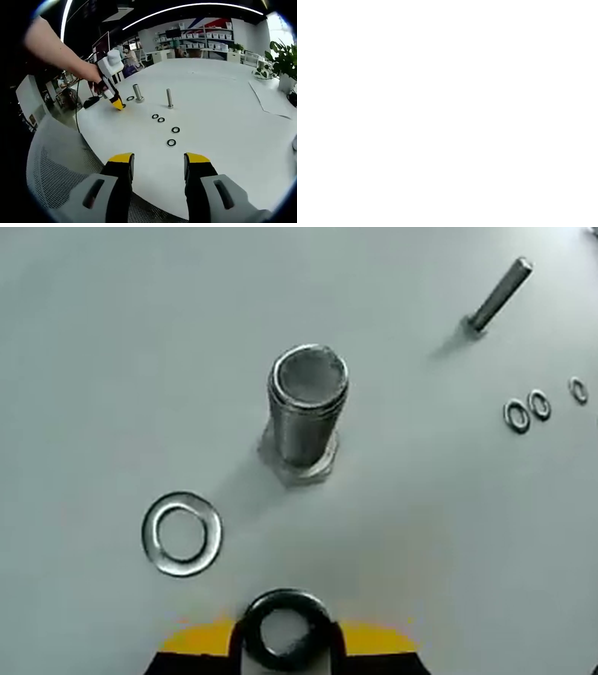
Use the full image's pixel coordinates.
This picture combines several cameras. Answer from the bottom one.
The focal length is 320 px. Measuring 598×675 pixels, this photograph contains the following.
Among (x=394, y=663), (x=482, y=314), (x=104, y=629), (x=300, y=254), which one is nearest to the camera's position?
(x=394, y=663)

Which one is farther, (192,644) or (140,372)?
(140,372)

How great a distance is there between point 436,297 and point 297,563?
0.553 ft

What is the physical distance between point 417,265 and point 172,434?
0.591 ft

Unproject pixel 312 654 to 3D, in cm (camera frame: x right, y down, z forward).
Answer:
(0.7, 8.3, 11.4)

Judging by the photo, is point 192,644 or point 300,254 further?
point 300,254

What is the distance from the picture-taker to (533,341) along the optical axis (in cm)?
16.6

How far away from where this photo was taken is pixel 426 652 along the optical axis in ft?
0.38

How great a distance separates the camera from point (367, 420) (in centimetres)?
14.3

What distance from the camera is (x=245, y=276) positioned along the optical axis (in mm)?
165

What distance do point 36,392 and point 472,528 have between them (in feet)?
0.81

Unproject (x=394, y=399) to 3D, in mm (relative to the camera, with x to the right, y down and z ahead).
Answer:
(45, -25, 147)

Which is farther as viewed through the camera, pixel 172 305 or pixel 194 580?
pixel 172 305

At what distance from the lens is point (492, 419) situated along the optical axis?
0.15 metres

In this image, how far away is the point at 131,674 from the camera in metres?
0.11

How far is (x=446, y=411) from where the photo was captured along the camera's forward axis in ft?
0.48

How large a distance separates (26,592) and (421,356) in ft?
0.80

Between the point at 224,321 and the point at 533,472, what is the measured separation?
0.597 ft

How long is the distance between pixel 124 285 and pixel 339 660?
22.3cm

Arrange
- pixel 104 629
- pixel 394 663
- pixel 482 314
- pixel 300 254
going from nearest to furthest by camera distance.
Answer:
1. pixel 394 663
2. pixel 104 629
3. pixel 482 314
4. pixel 300 254

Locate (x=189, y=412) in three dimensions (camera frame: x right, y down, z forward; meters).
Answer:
(-0.050, -0.018, 0.141)

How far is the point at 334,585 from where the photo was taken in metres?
0.12

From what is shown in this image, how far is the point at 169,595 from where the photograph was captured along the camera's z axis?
0.12m
